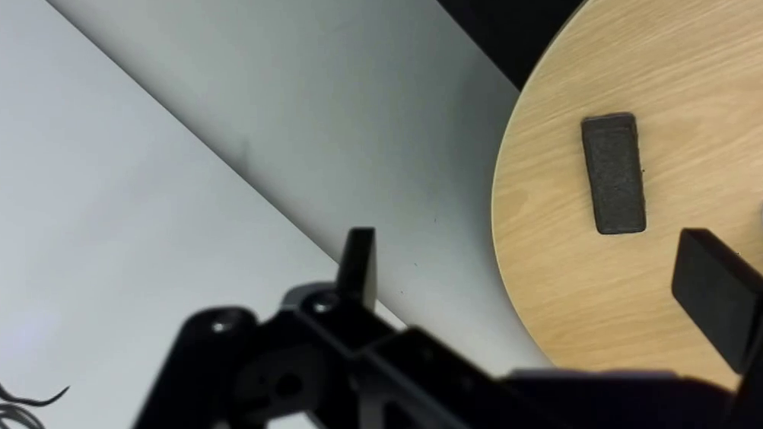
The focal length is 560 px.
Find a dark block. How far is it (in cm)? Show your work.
Location: (614, 173)
Opposite edges: (607, 114), (620, 234)
Span in pixels = sqrt((620 - 607)**2 + (234 - 114)**2) = 121 px
True span ~ 12.8 cm
Depth = focal length * true span / span in pixels = 560 * 12.8 / 121 = 59.2 cm
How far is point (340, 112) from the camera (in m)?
0.774
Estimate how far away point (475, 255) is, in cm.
80.6
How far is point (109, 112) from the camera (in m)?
0.543
